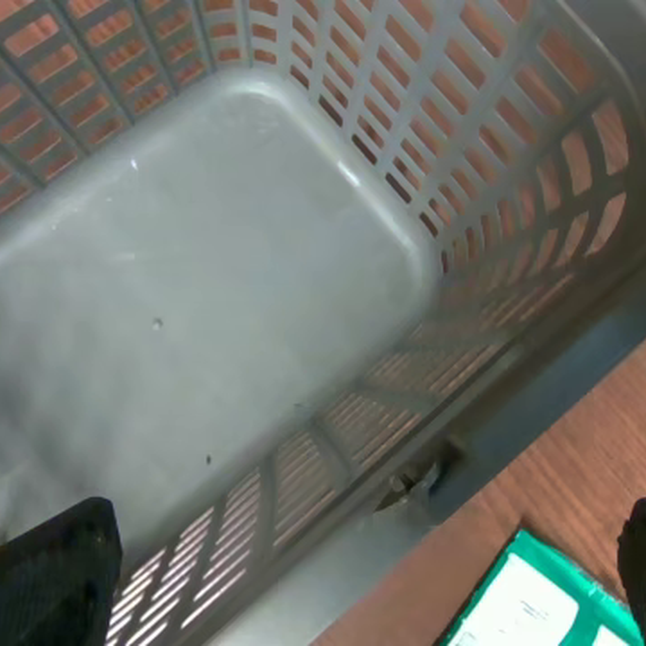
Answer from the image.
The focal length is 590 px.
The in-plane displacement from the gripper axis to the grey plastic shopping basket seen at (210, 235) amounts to 0.112 meters to the left and 0.055 meters down.
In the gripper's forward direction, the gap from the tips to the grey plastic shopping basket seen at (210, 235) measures 0.330 meters.
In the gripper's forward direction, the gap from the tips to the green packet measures 0.209 meters.
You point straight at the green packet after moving 0.119 meters to the right and 0.284 meters down.
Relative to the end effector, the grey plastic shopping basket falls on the left.
